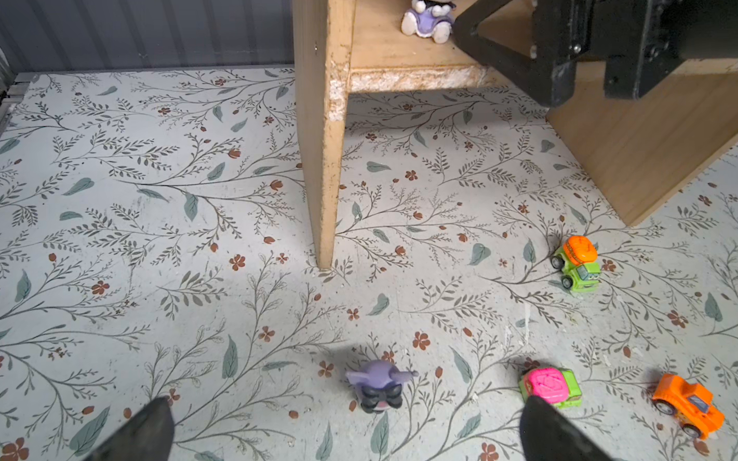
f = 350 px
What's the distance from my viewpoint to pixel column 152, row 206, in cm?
37.6 centimetres.
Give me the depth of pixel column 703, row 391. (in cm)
31.9 centimetres.
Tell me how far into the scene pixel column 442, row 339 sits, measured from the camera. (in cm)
34.4 centimetres.
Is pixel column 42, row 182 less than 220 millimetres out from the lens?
No.
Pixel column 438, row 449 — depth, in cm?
29.5 centimetres.
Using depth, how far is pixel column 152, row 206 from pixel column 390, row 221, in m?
0.271 metres.
